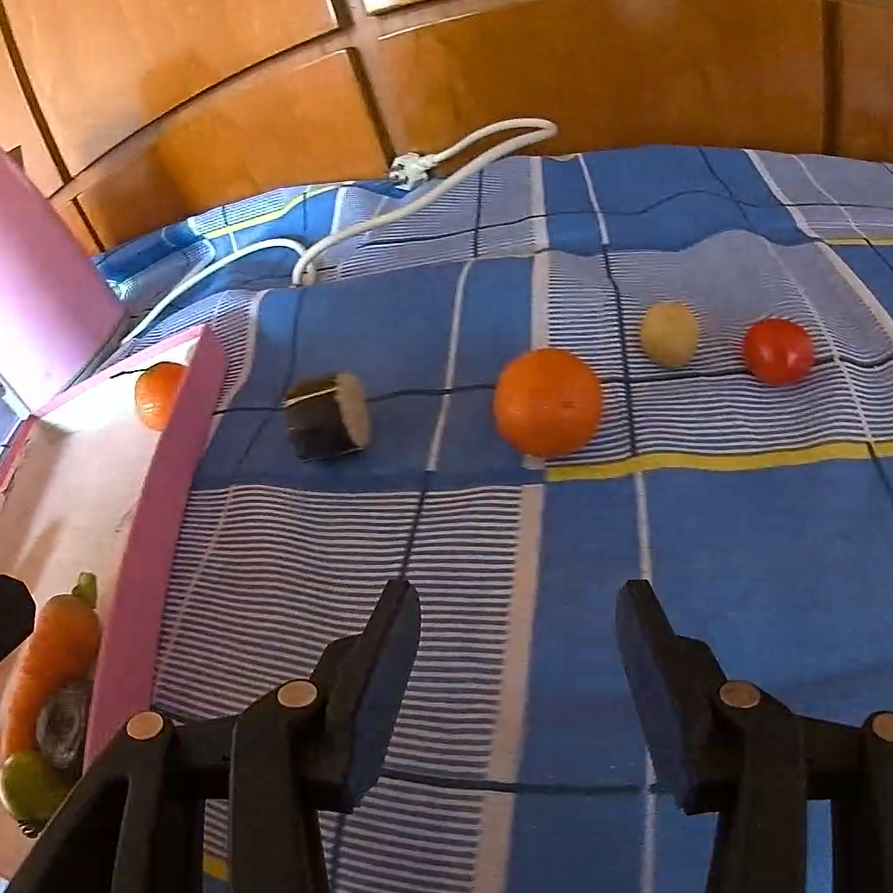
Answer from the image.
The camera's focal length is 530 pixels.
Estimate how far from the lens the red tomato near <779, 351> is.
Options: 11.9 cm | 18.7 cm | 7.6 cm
18.7 cm
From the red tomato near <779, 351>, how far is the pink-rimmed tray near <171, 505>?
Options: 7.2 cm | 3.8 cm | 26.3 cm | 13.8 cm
26.3 cm
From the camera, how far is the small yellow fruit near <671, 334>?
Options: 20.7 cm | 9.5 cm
20.7 cm
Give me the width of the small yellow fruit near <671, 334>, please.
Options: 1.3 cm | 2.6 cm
2.6 cm
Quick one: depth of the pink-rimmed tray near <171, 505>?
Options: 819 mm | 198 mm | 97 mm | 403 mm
198 mm
